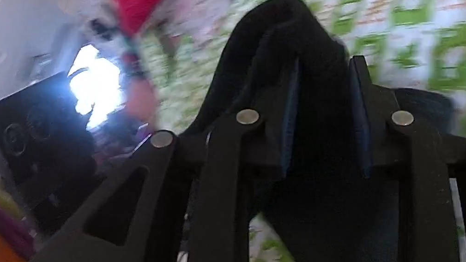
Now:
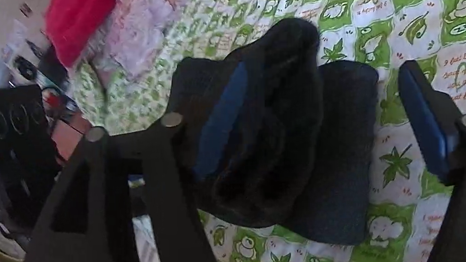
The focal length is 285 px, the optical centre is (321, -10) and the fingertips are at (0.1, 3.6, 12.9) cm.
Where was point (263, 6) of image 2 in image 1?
out of view
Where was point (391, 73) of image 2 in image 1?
out of view
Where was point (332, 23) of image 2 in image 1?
[408, 16]
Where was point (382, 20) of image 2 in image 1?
out of view
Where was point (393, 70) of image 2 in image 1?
out of view
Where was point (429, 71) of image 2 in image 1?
out of view
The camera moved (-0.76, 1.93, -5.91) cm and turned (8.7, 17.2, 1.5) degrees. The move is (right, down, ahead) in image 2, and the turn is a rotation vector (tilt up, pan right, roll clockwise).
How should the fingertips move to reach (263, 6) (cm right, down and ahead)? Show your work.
In image 1: out of view, so can't triangulate
Depth ≈ 38.6 cm
Right of the camera ≈ -8.1 cm
Down from the camera ≈ 2.2 cm
From the fingertips = (right, down, depth) - fingertips = (-8.1, 2.2, 38.6) - (0.1, 3.6, 12.9) = (-8.2, -1.4, 25.7) cm
Between the fingers? no
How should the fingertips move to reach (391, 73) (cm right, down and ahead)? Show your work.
In image 1: out of view, so can't triangulate
Depth ≈ 18.9 cm
Right of the camera ≈ 4.9 cm
Down from the camera ≈ 5.9 cm
From the fingertips = (right, down, depth) - fingertips = (4.9, 5.9, 18.9) - (0.1, 3.6, 12.9) = (4.8, 2.3, 6.0) cm
Between the fingers? no
